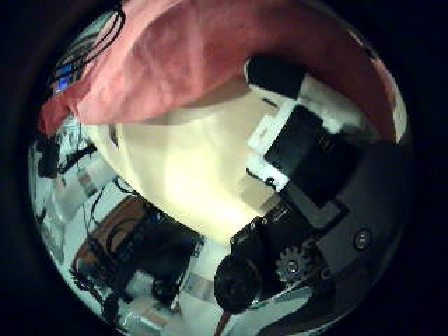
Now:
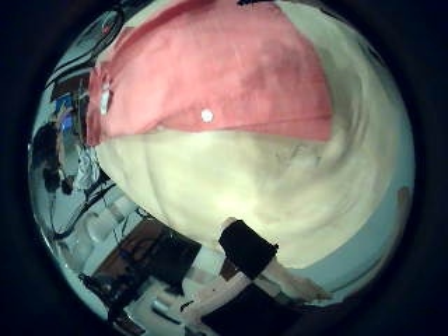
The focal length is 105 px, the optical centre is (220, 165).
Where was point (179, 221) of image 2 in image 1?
[179, 199]
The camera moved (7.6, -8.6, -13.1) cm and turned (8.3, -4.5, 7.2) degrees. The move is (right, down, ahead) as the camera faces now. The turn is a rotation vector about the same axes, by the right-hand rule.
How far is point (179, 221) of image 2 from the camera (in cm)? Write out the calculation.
In image 1: (179, 199)
Lens distortion: too large to triangulate
Depth by eye ≈ 26.6 cm
